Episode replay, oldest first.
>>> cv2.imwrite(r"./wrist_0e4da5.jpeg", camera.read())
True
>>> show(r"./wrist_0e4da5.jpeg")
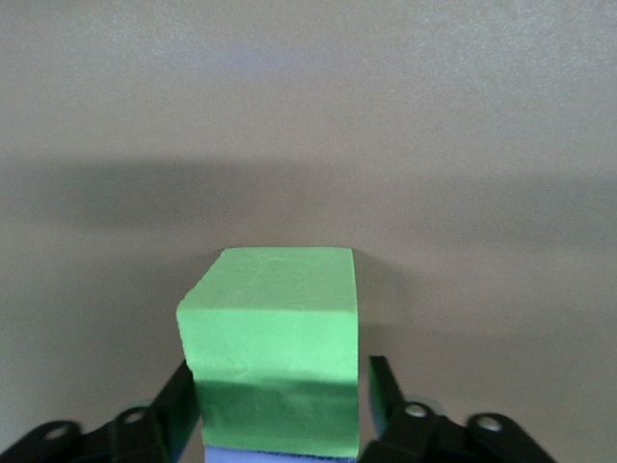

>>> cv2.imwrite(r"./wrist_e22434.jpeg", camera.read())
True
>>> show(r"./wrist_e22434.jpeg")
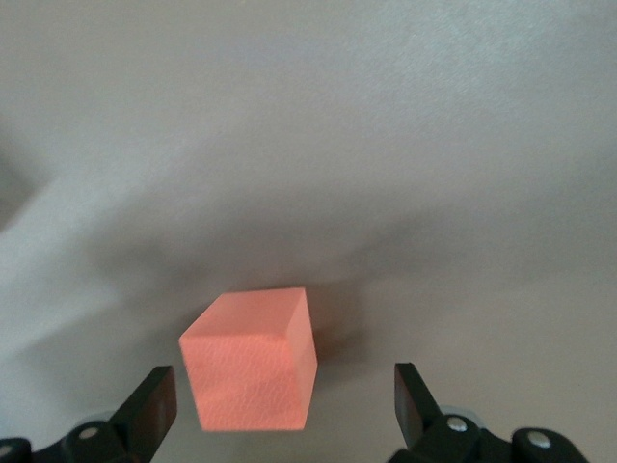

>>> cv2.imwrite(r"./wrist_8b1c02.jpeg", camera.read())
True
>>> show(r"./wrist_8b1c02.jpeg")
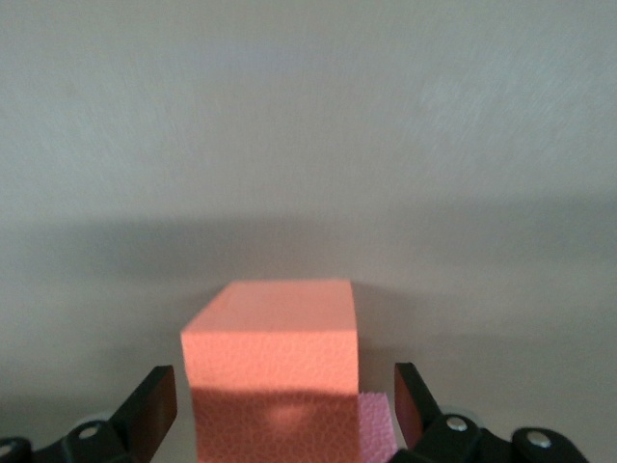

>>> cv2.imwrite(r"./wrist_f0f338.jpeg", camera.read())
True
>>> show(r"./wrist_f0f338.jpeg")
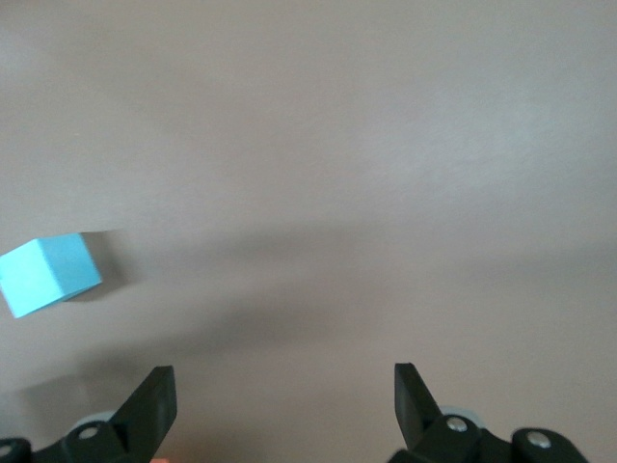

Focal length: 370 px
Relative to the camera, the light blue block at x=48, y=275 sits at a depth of 357mm.
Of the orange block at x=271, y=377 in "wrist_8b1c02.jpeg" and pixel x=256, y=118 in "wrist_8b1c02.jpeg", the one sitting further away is pixel x=256, y=118 in "wrist_8b1c02.jpeg".
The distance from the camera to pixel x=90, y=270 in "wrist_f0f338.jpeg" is 403mm.
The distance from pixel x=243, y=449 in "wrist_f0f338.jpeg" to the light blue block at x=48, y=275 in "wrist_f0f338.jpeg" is 275mm.
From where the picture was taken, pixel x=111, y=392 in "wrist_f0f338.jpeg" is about 429mm away.
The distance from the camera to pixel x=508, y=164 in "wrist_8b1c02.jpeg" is 171mm.
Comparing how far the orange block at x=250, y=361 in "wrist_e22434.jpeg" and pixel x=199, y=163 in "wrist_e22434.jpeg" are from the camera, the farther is pixel x=199, y=163 in "wrist_e22434.jpeg".
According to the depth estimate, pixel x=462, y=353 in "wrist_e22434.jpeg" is 244mm from the camera.
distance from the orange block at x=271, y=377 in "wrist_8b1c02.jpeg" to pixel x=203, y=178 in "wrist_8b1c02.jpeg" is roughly 102mm
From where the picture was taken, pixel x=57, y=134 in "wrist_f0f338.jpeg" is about 408mm away.
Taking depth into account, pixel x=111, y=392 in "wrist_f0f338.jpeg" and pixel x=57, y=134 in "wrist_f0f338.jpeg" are 298mm apart.
